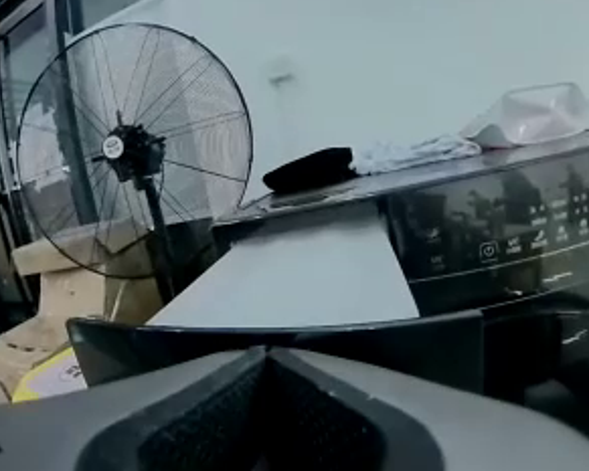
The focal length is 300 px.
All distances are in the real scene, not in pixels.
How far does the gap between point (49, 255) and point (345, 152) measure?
1.305 m

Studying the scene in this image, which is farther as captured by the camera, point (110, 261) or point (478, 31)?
point (110, 261)

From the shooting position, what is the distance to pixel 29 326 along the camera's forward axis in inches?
42.39

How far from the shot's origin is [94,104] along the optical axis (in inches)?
58.54

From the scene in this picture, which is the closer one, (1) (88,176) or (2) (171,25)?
(2) (171,25)

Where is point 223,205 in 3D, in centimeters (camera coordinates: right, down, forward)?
(-26.7, -11.4, 112.5)

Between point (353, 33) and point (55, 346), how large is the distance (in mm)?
1525

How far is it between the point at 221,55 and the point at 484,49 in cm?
93.4

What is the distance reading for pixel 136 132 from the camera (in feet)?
2.711

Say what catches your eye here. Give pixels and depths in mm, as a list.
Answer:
- drawer (286, 265): 254 mm
- control panel (549, 225): 263 mm

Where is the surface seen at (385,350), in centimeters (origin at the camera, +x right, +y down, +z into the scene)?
(3.6, 4.5, 11.6)

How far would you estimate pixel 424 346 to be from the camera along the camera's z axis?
0.373 ft

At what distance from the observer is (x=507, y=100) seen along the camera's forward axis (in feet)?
1.261

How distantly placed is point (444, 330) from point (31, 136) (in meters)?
2.444

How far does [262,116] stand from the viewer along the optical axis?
103.7 cm

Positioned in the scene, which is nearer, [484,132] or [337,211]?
[337,211]

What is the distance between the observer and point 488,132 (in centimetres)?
40.9

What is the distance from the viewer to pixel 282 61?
97.3 cm
